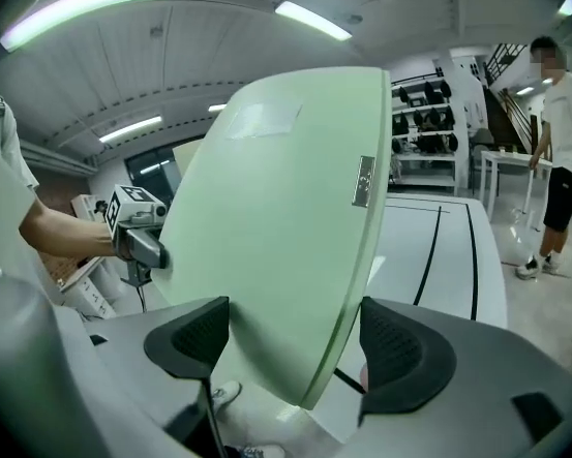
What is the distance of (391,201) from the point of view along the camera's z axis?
44.2 centimetres

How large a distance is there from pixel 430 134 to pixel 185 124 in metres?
5.56

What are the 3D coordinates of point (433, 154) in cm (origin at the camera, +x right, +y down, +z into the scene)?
(244.1, -121.7, 181.1)

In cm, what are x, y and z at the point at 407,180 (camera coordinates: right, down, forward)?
(223.5, -88.7, 235.9)

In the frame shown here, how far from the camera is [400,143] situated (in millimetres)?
2136

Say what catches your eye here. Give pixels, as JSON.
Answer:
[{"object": "green folder", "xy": [275, 235]}]

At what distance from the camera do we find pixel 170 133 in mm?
3326

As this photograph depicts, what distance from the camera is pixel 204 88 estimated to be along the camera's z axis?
212.6 centimetres

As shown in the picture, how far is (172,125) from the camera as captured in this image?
313.2 centimetres

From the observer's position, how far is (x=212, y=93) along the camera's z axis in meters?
2.26

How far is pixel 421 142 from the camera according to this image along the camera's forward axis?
1847 mm

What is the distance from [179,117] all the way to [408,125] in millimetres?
4854

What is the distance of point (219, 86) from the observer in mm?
2273
